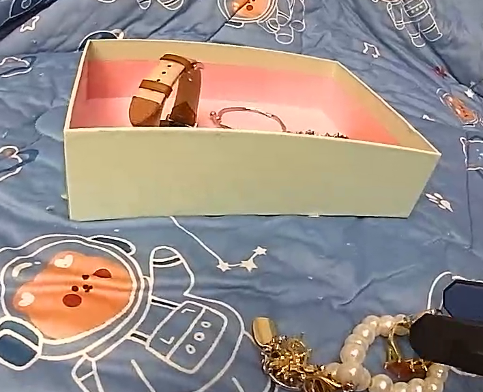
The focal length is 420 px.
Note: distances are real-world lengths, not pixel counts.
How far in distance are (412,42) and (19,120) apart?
0.47m

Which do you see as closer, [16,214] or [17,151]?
[16,214]

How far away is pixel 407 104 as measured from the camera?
0.45 metres

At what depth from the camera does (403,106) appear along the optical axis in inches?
17.15

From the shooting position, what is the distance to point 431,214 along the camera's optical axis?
10.29 inches

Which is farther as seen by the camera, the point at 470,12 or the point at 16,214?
the point at 470,12

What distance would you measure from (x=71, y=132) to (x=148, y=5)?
294mm

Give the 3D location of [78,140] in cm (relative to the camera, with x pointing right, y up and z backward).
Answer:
(-6.7, 2.6, -16.6)

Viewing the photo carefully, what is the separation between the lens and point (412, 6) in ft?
1.58

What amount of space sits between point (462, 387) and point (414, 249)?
8.9 cm

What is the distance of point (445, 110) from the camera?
0.46m

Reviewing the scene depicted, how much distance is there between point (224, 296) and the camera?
16.2 cm

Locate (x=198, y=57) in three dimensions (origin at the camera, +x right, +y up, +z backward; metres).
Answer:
(-0.033, 0.107, -0.305)

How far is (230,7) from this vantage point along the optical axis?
1.399ft

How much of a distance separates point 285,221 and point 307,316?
0.06 m

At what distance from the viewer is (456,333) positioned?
0.13m

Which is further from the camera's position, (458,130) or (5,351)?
(458,130)
